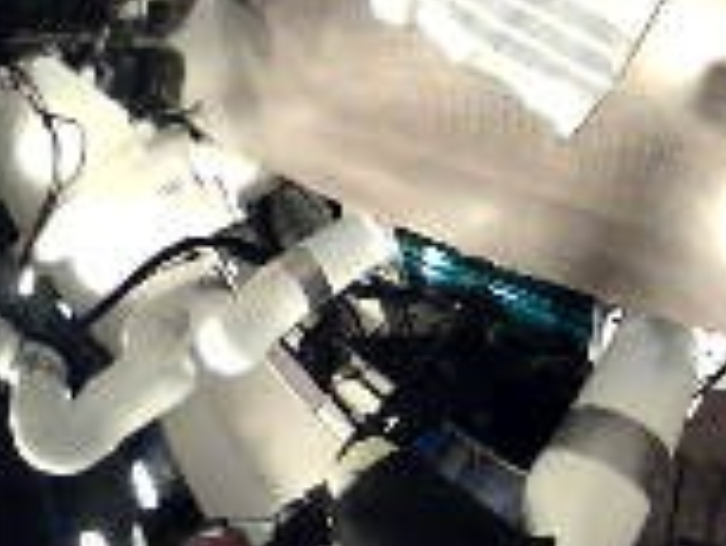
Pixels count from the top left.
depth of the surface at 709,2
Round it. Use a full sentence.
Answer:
In this image, the depth of the surface at 709,2 is roughly 7 centimetres.
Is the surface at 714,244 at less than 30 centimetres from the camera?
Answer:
yep
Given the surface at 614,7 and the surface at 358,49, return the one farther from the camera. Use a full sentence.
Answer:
In this photo, of the surface at 614,7 and the surface at 358,49, the more distant one is the surface at 358,49.
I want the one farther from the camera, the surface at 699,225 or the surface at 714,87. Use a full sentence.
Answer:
Comparing the surface at 699,225 with the surface at 714,87, the object at greater depth is the surface at 699,225.
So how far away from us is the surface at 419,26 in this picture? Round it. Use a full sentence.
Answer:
The surface at 419,26 appears at a camera distance of 19 centimetres.
